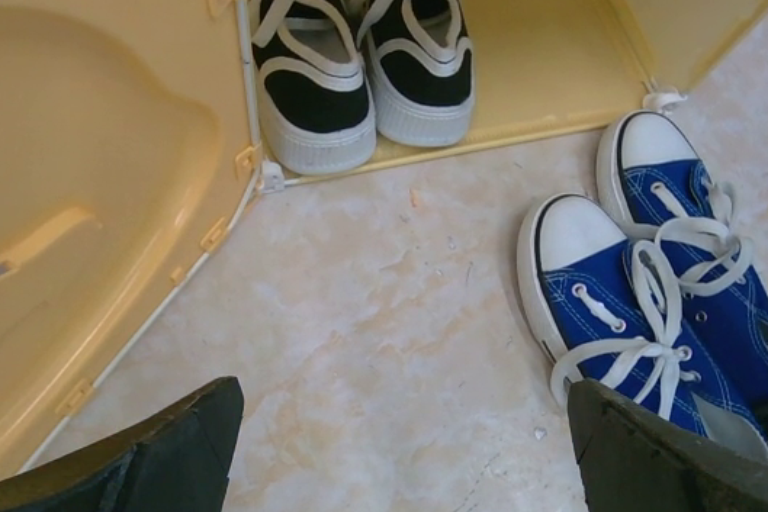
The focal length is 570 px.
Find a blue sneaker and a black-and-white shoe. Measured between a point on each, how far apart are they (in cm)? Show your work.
Blue sneaker: pixel (600, 292), depth ≈ 37.3 cm
Black-and-white shoe: pixel (312, 89), depth ≈ 34.2 cm
Difference in the image plane ≈ 22.1 cm
Depth difference = 37.3 - 34.2 = 3.1 cm
Total distance = √(difference in the image plane² + depth difference²) = √(22.1² + 3.1²) = 22.3 cm
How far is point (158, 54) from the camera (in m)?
0.223
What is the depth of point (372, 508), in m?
0.344
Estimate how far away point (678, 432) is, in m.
0.104
